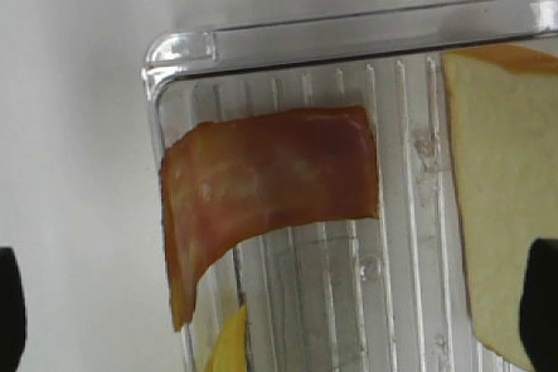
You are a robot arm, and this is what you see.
Input: What is the projected distance from the fingertips to the bacon along the approach direction? No need to be exact. Reply in plain English.
Output: That'd be 10 centimetres.
Input: Estimate how far the bacon sits to the left or right of the gripper tips. No need to be exact. Reply in plain English.
Output: Around 1 centimetre left.
